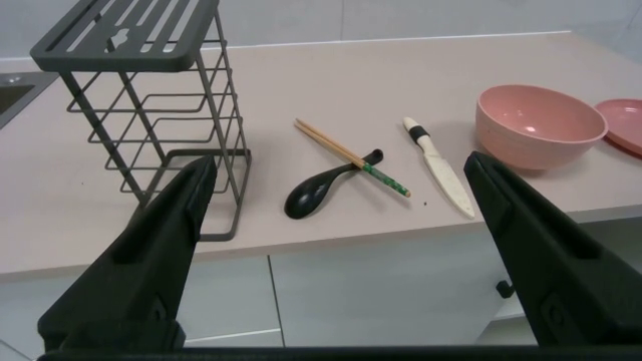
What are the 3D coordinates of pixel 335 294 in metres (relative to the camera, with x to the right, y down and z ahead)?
(0.023, 0.155, 0.462)

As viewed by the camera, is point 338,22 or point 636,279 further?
point 338,22

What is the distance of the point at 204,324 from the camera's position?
18.59 inches

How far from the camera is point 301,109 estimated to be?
0.556m

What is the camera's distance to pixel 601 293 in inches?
2.73

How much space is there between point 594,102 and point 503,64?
198 mm

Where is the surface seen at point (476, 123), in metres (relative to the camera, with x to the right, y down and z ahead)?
(0.212, -0.082, 0.436)

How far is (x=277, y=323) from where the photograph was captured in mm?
499

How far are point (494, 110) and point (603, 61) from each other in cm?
49.6

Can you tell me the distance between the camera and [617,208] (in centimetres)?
38.7

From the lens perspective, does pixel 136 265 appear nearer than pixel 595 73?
Yes

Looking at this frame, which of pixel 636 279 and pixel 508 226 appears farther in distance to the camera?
pixel 508 226

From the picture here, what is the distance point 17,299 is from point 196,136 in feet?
0.942

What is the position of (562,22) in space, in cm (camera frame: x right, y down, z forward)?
(65.1, -43.4, 86.2)

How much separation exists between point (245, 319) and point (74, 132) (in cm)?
39.2

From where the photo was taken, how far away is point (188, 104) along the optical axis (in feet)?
1.871

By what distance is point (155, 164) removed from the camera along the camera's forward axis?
1.448 ft

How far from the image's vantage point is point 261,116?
540mm

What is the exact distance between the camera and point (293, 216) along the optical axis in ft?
1.213

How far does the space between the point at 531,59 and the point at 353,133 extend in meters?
0.530

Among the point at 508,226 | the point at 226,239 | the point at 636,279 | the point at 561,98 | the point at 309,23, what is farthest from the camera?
the point at 309,23

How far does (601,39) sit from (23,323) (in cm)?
140.7

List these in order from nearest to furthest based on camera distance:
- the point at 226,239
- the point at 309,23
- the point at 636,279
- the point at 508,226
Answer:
the point at 636,279 < the point at 508,226 < the point at 226,239 < the point at 309,23
